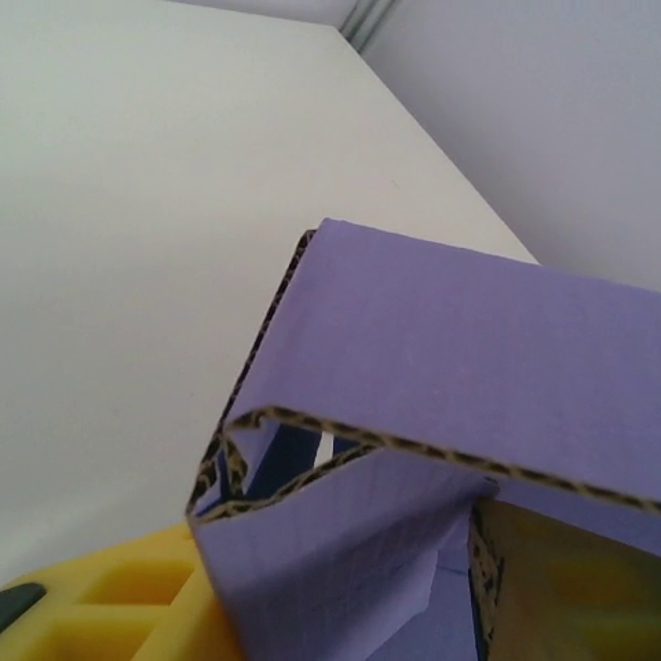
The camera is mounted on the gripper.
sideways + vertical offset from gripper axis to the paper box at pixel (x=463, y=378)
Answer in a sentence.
You point straight at the paper box after moving 0.010 metres right and 0.039 metres up.

